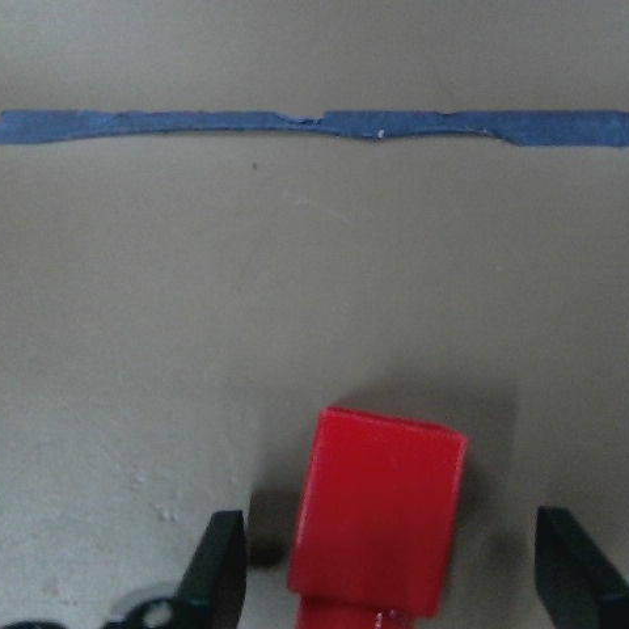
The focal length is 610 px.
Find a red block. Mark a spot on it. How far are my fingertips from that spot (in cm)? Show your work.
Where the fingertips would meet: at (388, 533), depth ≈ 16.0 cm
Red block: at (383, 481), depth ≈ 12.4 cm
Forward = object depth − fingertip depth = 12.4 − 16.0 = -3.6 cm
Right of the fingertips ≈ -0.4 cm
Down from the fingertips ≈ -2.4 cm
Distance = √(forward² + right² + down²) = √((-3.6)² + (-0.4)² + (-2.4)²) = 4.3 cm
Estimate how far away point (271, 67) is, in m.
0.169
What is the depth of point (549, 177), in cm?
16.4
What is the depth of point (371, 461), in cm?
12.5
